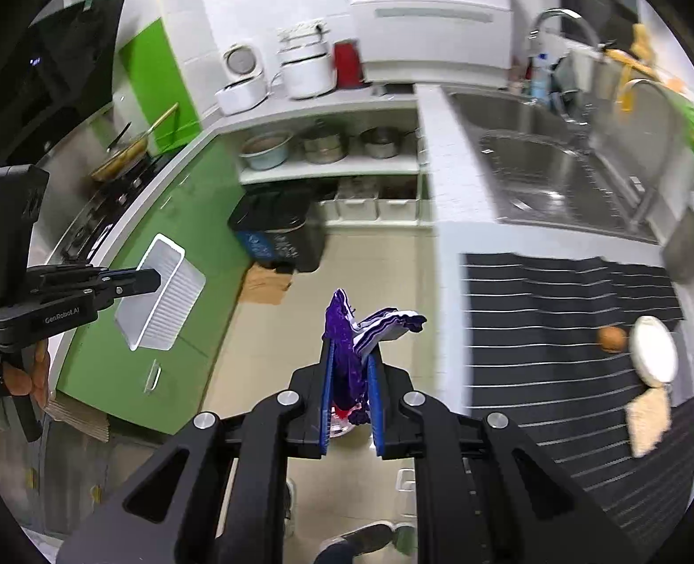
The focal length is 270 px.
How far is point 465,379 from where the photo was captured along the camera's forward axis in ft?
0.74

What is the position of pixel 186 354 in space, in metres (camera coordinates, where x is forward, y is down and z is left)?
(0.980, 0.307, 0.680)

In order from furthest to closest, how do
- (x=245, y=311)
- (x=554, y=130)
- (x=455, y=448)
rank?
1. (x=245, y=311)
2. (x=554, y=130)
3. (x=455, y=448)

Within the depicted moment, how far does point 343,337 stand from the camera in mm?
105

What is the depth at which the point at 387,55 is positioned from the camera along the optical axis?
27.23 inches

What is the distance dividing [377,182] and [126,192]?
1.24 meters

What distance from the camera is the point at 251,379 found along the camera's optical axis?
111.0 centimetres

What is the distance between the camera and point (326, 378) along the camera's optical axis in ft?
0.28

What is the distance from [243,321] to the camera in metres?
1.30

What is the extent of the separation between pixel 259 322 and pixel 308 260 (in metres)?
0.40

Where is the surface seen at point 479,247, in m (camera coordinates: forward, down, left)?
(0.308, -0.042, -0.164)

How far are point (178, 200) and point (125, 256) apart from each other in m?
0.33

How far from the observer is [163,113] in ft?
3.04

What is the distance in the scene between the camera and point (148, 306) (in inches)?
6.59

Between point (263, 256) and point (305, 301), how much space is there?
32.6 centimetres

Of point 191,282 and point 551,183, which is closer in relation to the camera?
point 191,282

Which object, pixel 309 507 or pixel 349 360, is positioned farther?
pixel 309 507

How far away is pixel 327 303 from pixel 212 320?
0.56 meters

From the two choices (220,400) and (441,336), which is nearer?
(441,336)

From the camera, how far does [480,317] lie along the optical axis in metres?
0.26

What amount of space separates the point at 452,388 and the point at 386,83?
3.453 feet

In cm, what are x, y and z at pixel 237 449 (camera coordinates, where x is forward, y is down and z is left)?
(6.1, 4.7, 3.1)

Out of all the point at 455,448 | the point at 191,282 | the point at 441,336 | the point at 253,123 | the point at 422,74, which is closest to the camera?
the point at 455,448
